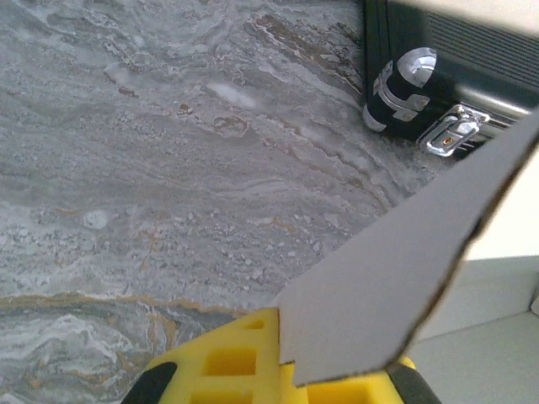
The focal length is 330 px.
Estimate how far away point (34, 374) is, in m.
0.127
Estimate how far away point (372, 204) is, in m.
0.210
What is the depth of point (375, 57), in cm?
23.1
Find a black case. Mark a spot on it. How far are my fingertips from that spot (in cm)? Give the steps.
Where the fingertips would meet: pixel (278, 326), depth ≈ 9.3 cm
Black case: pixel (450, 82), depth ≈ 18.8 cm
Ahead = object depth - fingertip depth = 18.8 - 9.3 = 9.5 cm
Right of the fingertips ≈ 10.0 cm
Down from the fingertips ≈ -10.4 cm
Straight-line distance = √(ahead² + right² + down²) = √(9.5² + 10.0² + (-10.4)²) = 17.3 cm
